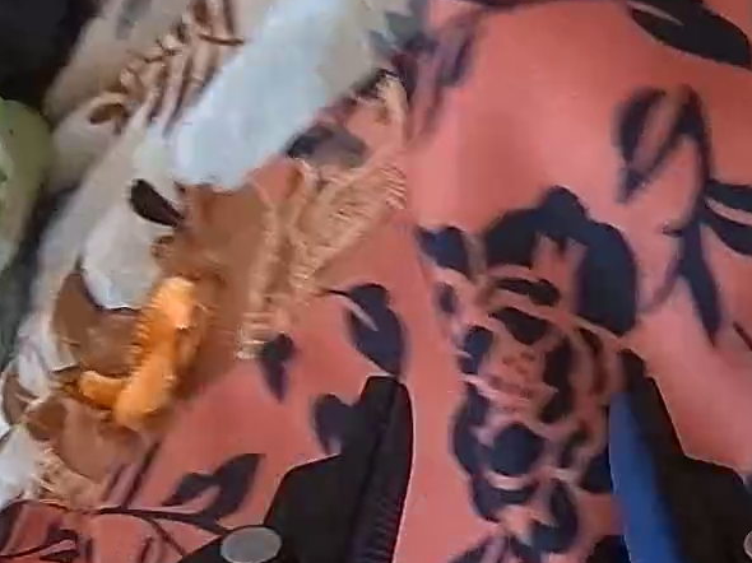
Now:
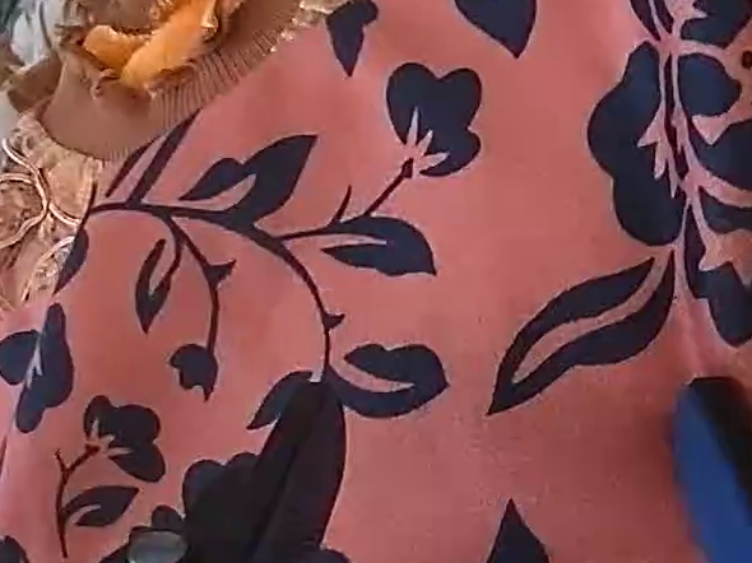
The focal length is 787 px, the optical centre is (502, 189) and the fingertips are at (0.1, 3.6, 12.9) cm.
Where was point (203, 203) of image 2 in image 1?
[178, 508]
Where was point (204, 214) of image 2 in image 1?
[180, 517]
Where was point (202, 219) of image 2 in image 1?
[178, 520]
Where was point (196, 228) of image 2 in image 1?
[175, 528]
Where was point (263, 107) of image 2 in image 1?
[216, 432]
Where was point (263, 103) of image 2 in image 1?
[216, 429]
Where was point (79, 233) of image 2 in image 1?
[87, 533]
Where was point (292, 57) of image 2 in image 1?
[234, 392]
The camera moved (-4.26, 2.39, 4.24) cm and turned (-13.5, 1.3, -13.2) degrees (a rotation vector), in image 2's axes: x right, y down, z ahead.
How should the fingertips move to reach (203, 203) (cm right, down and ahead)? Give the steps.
In image 1: (178, 508)
Lens distortion: too large to triangulate
Depth by eye: about 17.2 cm
Right of the camera: about -6.9 cm
Down from the camera: about 0.3 cm
From the fingertips = (right, down, depth) - fingertips = (-6.9, 0.3, 17.2) - (0.1, 3.6, 12.9) = (-7.0, -3.3, 4.3) cm
If I closed now, would that point be between the fingertips? no
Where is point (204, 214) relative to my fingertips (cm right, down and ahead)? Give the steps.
In image 1: (180, 517)
Lens distortion: too large to triangulate
Depth by eye: about 17.0 cm
Right of the camera: about -6.8 cm
Down from the camera: about 0.6 cm
From the fingertips = (right, down, depth) - fingertips = (-6.8, 0.6, 17.0) - (0.1, 3.6, 12.9) = (-6.9, -3.0, 4.1) cm
If I closed now, would that point be between the fingertips? no
